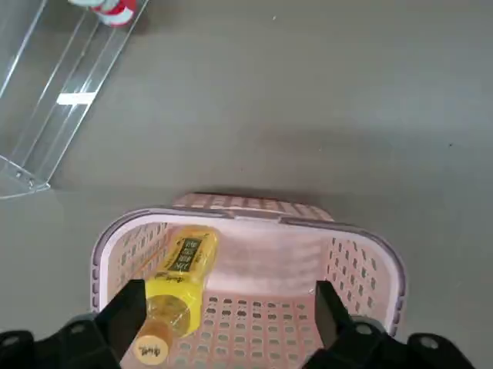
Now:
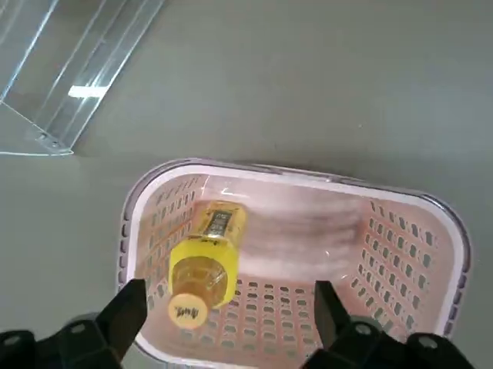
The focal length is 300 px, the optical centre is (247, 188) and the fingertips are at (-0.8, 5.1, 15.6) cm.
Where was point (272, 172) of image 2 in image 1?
[227, 217]
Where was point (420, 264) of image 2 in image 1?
[369, 286]
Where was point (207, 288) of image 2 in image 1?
[170, 325]
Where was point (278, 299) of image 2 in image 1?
[250, 315]
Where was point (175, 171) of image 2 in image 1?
[136, 220]
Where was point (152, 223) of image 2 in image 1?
[121, 262]
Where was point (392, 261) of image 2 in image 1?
[349, 279]
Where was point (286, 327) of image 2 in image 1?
[256, 343]
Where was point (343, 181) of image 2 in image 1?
[291, 223]
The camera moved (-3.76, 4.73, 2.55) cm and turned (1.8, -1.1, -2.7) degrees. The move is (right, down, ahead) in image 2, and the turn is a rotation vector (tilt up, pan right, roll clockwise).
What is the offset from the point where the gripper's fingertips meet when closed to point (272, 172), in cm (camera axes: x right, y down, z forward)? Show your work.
In image 1: (227, 217)
Lens distortion: small
Corrected for the turn = (227, 217) rotated by (-1.8, 1.1, 2.7) degrees = (231, 226)
Shift in y = 226 − 172 = 54 px
Pixels from centre = 226 − 188 = 38 px
Depth = (focal length × move down − pixels from centre × move ahead) / shift = (300 × 4.73 − 38 × 2.55) / 54 = (1419 − 96.9) / 54 = 1322.1 / 54 = 24.5 cm
Right of the camera = (x − centre x) × depth / focal length = (272 − 247) × 24.5 / 300 = 2.0 cm
Down from the camera = (y − centre y) × depth / focal length = (172 − 188) × 24.5 / 300 = -1.3 cm
From the fingertips = (right, down, depth) − fingertips = (2.0, -1.3, 24.5) − (-0.8, 5.1, 15.6) = (2.8, -6.4, 8.9) cm
Would the fingertips close on that exact spot? no
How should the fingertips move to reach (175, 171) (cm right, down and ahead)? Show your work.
In image 1: (136, 220)
Lens distortion: small
Corrected for the turn = (136, 220) rotated by (-1.8, 1.1, 2.7) degrees = (141, 224)
Shift in y = 224 − 171 = 53 px
Pixels from centre = 224 − 188 = 36 px
Depth = (focal length × move down − pixels from centre × move ahead) / shift = (300 × 4.73 − 36 × 2.55) / 53 = (1419 − 91.8) / 53 = 1327.2 / 53 = 25.0 cm
Right of the camera = (x − centre x) × depth / focal length = (175 − 247) × 25.0 / 300 = -6.0 cm
Down from the camera = (y − centre y) × depth / focal length = (171 − 188) × 25.0 / 300 = -1.4 cm
From the fingertips = (right, down, depth) − fingertips = (-6.0, -1.4, 25.0) − (-0.8, 5.1, 15.6) = (-5.2, -6.5, 9.4) cm
Would the fingertips close on that exact spot? no
